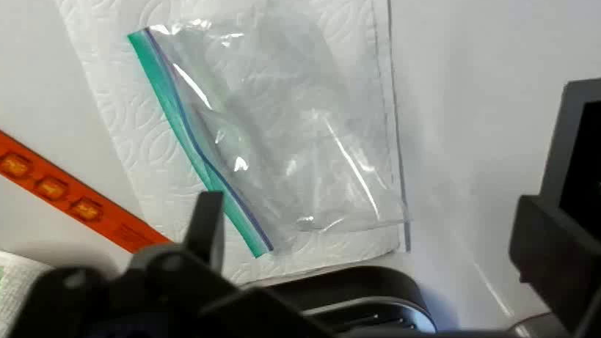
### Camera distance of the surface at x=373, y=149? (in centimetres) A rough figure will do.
38

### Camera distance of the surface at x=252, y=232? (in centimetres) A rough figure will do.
38

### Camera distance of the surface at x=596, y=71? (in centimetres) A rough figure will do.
37

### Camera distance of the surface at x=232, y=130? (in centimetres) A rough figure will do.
35

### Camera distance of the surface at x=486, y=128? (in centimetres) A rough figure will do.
39

